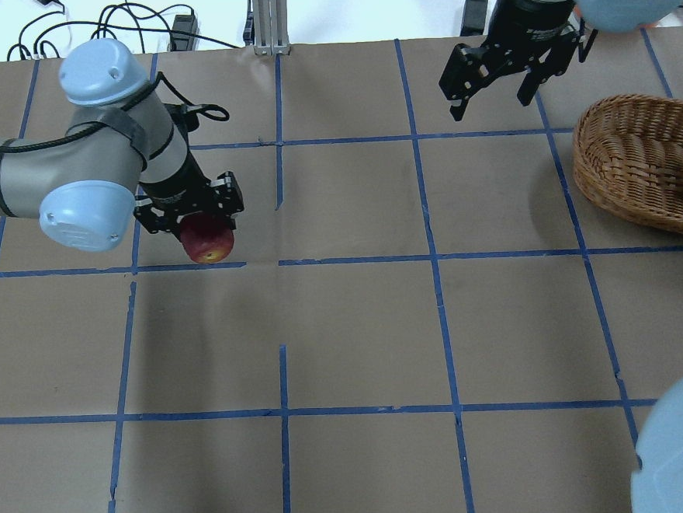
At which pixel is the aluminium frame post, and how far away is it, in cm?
(270, 9), 97.2 cm
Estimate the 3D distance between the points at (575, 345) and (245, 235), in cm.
53.5
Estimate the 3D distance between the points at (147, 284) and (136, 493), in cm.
31.5
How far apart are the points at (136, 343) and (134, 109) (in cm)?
42.7
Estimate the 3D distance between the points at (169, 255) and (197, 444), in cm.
31.1
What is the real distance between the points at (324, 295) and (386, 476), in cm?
28.0
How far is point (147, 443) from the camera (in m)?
0.78
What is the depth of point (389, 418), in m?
0.77
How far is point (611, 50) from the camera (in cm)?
103.3
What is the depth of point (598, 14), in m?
0.40
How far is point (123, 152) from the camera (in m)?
0.50
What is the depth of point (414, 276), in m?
0.86
